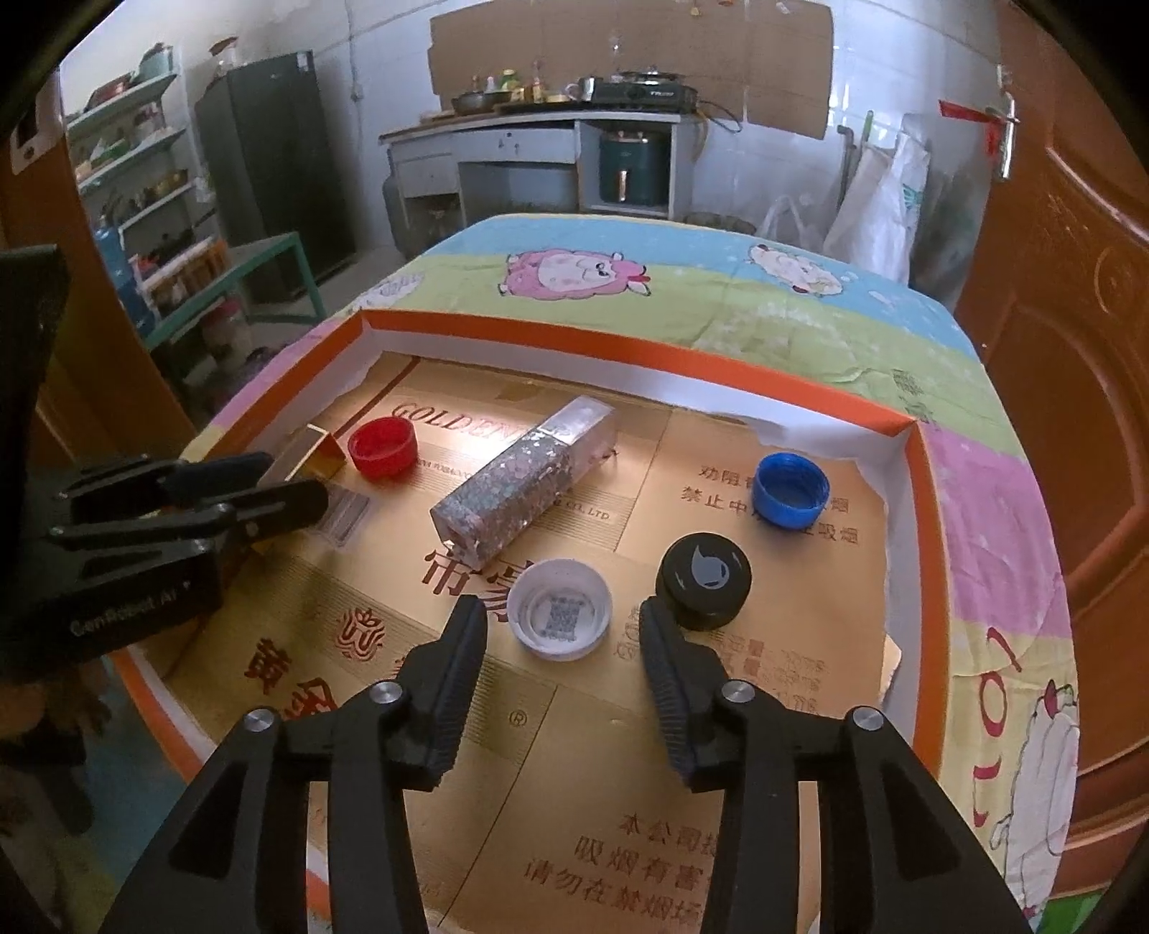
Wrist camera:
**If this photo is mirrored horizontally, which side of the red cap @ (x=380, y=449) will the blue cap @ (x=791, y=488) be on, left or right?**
Left.

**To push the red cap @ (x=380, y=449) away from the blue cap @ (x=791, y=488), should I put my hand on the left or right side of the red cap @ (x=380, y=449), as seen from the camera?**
Right.

